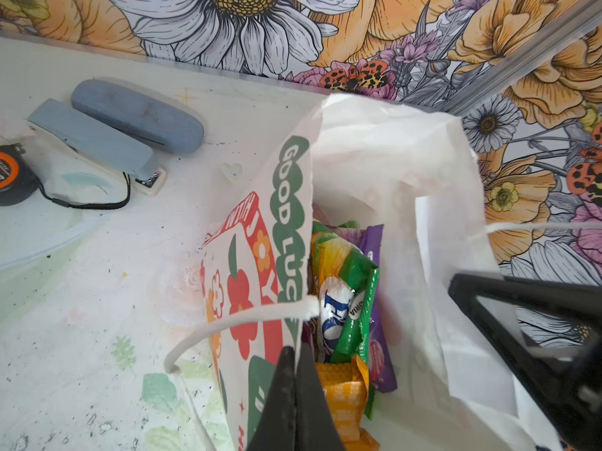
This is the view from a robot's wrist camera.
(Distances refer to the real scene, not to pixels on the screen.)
measured distance the spot at pixel <324, 364> to the spot at pixel <367, 261> ... 6.4 centimeters
range to the spot at pixel <354, 362> ... 15.3 centimeters
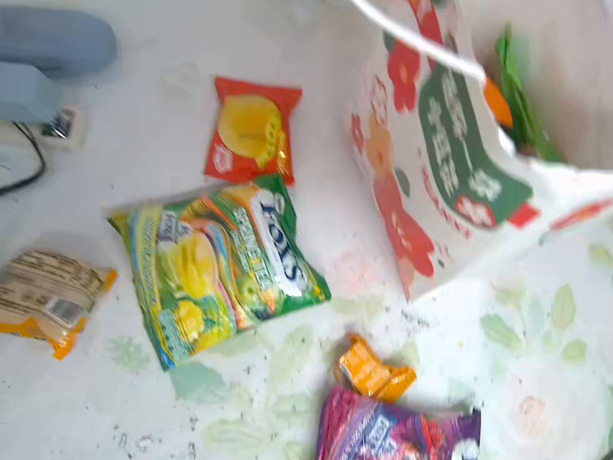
measured distance the spot at pixel <361, 296> to the spot at pixel <4, 94> ... 32.1 centimeters
range to the spot at pixel <361, 296> ... 41.1 centimeters
